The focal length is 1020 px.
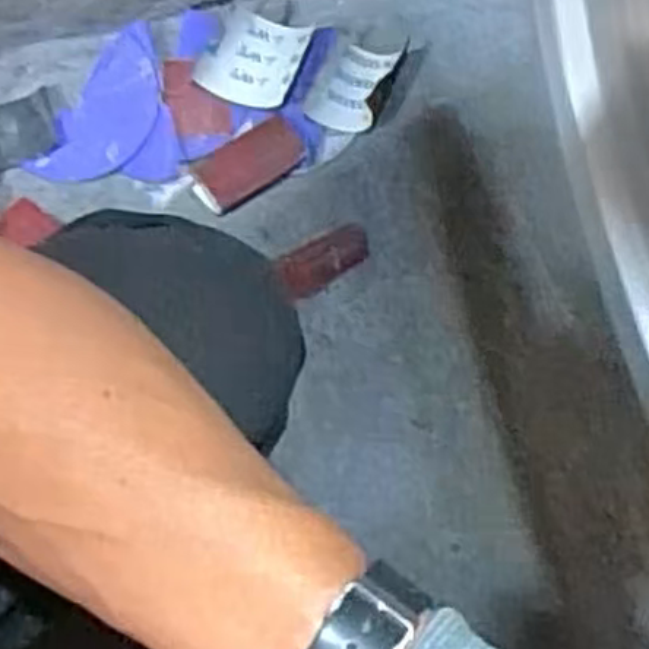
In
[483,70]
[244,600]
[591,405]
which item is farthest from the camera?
[483,70]

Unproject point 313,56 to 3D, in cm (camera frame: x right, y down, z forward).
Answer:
(-1.0, -24.1, 89.9)

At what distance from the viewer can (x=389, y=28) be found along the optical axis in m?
0.931

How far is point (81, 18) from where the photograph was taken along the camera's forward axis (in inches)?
34.59

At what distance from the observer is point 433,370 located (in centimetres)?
83.9

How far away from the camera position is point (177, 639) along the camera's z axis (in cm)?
31.4

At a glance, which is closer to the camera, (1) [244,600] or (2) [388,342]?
(1) [244,600]

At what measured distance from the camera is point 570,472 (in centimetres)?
82.7

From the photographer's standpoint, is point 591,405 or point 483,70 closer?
point 591,405

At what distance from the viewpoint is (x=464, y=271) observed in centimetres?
87.4

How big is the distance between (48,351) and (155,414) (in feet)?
0.128

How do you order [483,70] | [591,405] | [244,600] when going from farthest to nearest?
1. [483,70]
2. [591,405]
3. [244,600]

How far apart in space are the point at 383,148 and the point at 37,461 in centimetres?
61.8

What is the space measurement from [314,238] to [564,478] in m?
0.283

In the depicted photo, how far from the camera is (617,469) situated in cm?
81.1

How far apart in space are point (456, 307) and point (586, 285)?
11.1 cm

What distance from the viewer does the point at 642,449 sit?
80.3cm

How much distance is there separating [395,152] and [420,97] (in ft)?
0.191

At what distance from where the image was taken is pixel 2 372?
32.4cm

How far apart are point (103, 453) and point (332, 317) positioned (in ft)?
1.765

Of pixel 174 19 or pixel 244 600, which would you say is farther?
pixel 174 19

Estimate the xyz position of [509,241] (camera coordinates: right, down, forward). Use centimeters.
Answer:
(16.0, -7.2, 86.9)

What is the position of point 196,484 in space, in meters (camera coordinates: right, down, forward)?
(-0.038, 0.048, 0.318)
